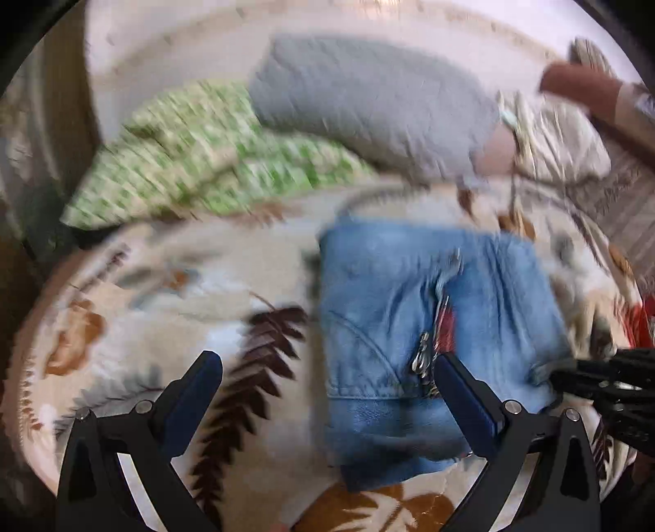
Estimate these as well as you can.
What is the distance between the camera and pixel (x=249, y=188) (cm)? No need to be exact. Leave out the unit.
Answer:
40
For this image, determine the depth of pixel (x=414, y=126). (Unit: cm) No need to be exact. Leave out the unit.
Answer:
39
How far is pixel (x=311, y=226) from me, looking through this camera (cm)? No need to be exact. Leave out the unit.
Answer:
36
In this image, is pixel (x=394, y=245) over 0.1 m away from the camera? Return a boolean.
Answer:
True
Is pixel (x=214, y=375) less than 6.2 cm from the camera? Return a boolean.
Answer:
False
